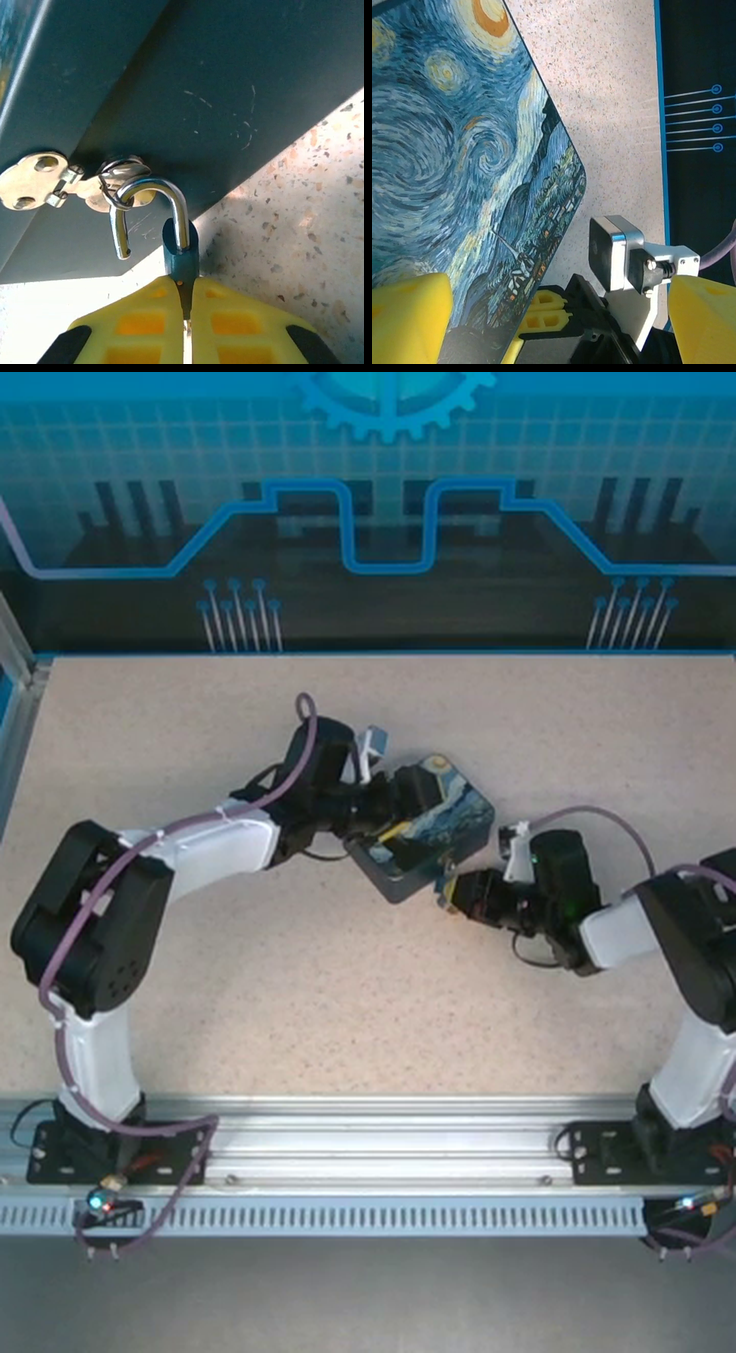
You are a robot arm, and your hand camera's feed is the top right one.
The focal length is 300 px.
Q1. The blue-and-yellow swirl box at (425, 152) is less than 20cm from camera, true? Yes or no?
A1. Yes.

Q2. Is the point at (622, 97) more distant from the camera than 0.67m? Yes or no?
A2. No.

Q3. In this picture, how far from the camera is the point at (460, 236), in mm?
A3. Around 110mm.

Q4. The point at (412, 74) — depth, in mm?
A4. Around 95mm.

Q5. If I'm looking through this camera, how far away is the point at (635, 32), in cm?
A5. Around 46.4cm.

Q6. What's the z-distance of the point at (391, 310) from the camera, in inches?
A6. Around 2.7in.

